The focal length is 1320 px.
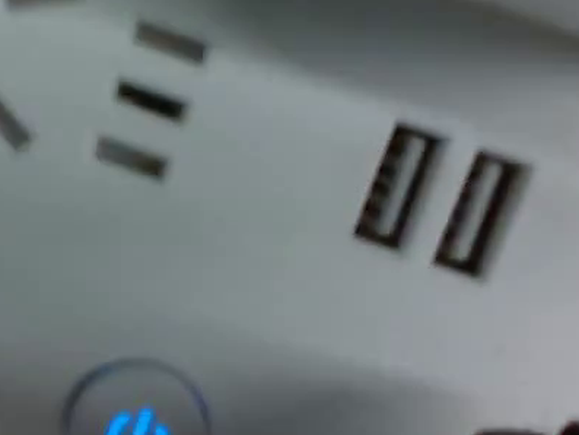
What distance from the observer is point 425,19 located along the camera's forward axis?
0.456ft

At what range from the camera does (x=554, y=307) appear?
147 mm

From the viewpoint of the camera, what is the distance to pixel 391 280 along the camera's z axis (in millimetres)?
144

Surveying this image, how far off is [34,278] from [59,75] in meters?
0.02

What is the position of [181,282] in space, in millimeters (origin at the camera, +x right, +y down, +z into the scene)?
(-11, 7, 141)

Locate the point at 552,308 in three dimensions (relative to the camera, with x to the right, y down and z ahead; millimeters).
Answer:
(27, 9, 147)

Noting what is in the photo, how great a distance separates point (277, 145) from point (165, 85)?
0.044 ft

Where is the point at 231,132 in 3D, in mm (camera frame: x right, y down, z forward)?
(-6, -9, 139)

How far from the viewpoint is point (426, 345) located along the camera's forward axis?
14.6cm

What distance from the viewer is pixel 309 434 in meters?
0.15

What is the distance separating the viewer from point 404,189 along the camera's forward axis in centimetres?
14.2

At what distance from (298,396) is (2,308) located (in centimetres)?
3.3

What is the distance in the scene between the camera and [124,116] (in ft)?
0.45

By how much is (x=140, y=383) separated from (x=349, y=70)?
4.0cm

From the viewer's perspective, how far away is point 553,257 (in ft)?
0.48

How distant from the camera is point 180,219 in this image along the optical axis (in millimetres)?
140

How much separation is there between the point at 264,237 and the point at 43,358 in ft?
0.09
